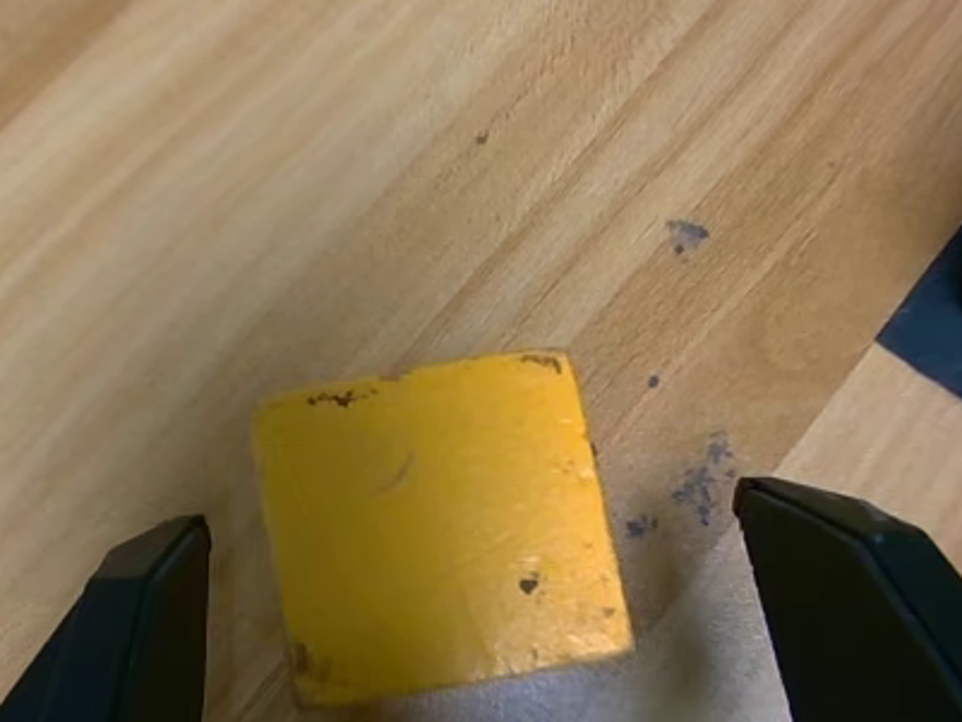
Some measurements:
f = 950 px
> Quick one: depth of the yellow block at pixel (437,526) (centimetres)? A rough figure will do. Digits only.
11
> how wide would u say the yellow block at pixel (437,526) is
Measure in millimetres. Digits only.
38
